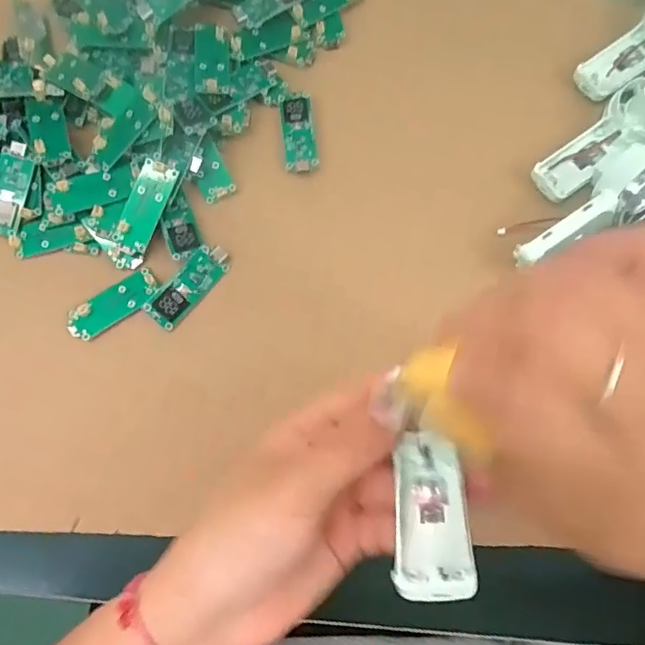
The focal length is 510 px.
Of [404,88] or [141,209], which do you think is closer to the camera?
[141,209]

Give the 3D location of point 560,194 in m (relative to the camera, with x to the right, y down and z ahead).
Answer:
(0.132, -0.071, 0.284)

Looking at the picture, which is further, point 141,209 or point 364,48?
point 364,48

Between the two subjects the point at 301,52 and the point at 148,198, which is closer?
the point at 148,198

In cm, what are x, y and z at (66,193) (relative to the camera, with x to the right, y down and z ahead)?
(-13.5, -6.8, 26.9)

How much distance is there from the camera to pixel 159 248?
0.281 meters

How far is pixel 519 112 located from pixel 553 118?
0.064 ft

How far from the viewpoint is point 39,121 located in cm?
28.1

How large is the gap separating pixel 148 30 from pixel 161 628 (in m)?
0.300

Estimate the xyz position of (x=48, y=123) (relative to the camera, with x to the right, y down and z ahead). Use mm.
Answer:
(-151, -110, 282)

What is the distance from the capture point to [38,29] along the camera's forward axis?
1.004 feet

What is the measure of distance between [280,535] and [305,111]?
0.750 ft

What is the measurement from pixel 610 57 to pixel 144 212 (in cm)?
28.8

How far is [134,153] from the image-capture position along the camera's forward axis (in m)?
0.274

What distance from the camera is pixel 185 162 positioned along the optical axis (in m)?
0.278

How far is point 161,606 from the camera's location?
0.184m

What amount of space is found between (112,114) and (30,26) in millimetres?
87

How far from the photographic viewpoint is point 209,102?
0.282 meters

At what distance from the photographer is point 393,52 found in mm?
313

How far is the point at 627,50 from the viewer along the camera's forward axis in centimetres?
30.8

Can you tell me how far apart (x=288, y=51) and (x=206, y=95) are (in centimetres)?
6.0
